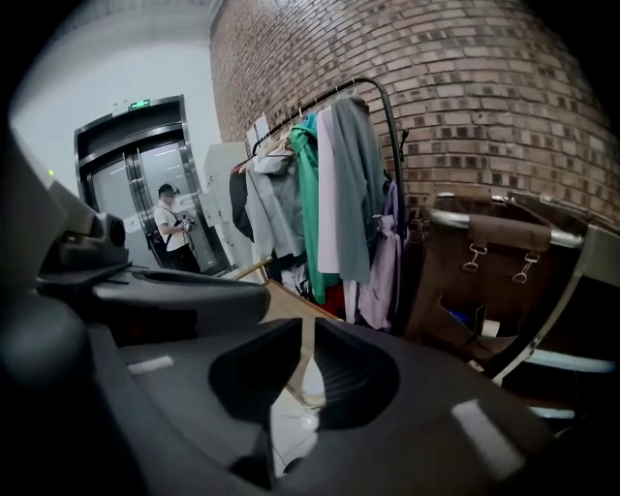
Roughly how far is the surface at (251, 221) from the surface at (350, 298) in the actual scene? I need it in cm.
The distance from the surface at (251, 221) to the surface at (350, 298) is 72.4 centimetres.
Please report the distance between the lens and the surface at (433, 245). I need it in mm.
Along the camera's viewing axis, the surface at (433, 245) is 255 millimetres out.
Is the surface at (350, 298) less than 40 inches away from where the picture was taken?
Yes
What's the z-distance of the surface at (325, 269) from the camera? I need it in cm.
Looking through the camera, the surface at (325, 269) is about 49.1 centimetres away.
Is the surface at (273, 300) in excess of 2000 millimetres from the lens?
No
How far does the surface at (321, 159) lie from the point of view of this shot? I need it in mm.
The depth of the surface at (321, 159) is 378 millimetres.
